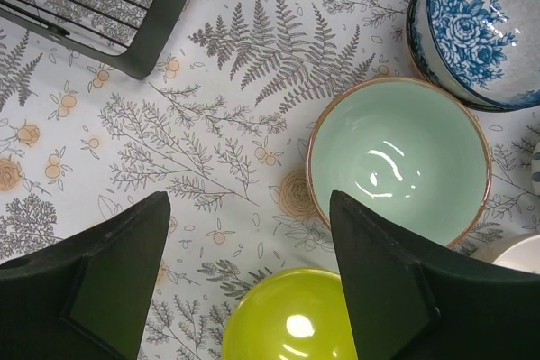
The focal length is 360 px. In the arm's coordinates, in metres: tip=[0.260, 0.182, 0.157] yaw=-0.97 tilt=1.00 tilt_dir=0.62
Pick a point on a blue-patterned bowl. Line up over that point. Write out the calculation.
Blue-patterned bowl: pixel (477, 22)
Where the gripper would land: (255, 199)
Offset right in the image ≈ 0.171 m
Offset up in the image ≈ 0.136 m
Image right, in the arm's axes = (cos(yaw), sin(yaw)) = (cos(-0.97), sin(-0.97)) = (0.565, -0.825)
Image up, in the arm's axes = (-sin(yaw), cos(yaw)) = (0.825, 0.565)
Move = offset right · image right + offset up · image up = 0.171 · (0.565, -0.825) + 0.136 · (0.825, 0.565) = (0.209, -0.064) m
Target = tip + move = (0.260, 0.182) + (0.209, -0.064) = (0.469, 0.118) m
Distance to move = √(0.209² + (-0.064)²) = 0.219 m
Lined up before the move (within 0.02 m)? 0.219 ≥ 0.02, so no
